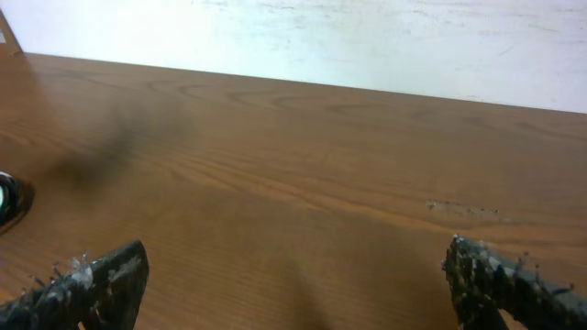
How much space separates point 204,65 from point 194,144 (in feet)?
0.996

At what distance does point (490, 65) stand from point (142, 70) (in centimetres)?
70.2

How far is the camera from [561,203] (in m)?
0.318

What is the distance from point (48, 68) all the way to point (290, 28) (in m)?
0.609

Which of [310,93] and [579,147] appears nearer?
[579,147]

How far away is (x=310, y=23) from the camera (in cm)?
53.5

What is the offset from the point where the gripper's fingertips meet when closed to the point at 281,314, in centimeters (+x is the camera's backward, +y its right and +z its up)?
(-13.3, -0.7, -8.2)

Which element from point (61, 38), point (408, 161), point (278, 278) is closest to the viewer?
point (278, 278)

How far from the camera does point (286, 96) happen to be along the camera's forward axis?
0.548 metres

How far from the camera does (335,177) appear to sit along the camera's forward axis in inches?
14.22

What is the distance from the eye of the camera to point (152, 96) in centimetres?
56.4

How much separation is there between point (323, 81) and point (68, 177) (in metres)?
0.446

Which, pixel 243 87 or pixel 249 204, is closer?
pixel 249 204

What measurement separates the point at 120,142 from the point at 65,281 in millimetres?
419

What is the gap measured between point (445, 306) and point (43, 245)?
36.6 centimetres

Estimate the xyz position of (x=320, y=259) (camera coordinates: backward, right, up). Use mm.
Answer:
(-267, 27, -86)

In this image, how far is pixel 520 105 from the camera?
0.500 m

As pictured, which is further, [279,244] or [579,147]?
[579,147]

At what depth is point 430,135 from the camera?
432mm

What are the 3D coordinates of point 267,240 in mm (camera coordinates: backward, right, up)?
(-286, -22, -74)

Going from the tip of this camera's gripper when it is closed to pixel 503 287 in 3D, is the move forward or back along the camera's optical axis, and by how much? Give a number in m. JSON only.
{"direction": "back", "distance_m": 0.025}

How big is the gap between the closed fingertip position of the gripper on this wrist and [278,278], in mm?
171

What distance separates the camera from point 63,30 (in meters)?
0.735

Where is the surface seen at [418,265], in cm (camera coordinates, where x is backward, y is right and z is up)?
(-26.0, 11.2, -8.9)

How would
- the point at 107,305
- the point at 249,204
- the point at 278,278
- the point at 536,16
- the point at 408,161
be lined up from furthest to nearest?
the point at 536,16 → the point at 408,161 → the point at 249,204 → the point at 278,278 → the point at 107,305

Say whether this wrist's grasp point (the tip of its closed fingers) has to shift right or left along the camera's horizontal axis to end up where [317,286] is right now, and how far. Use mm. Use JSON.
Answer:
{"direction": "right", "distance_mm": 23}

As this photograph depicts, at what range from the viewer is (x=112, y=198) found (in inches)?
13.31
